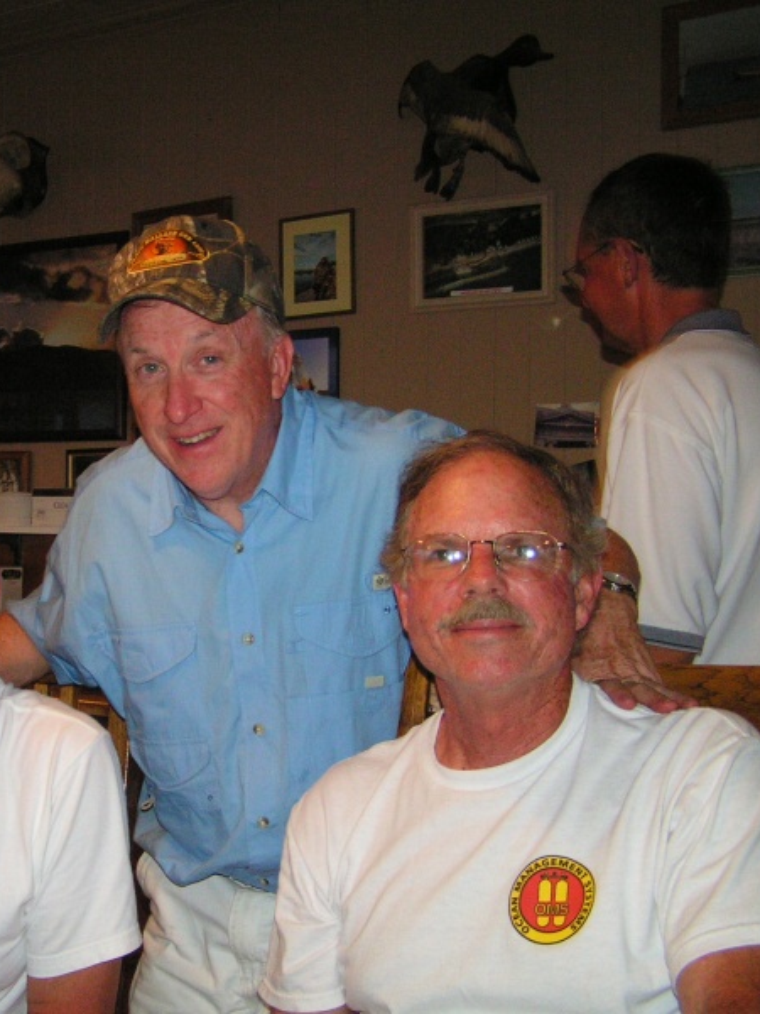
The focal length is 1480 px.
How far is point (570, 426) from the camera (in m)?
3.365
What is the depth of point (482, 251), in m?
3.444
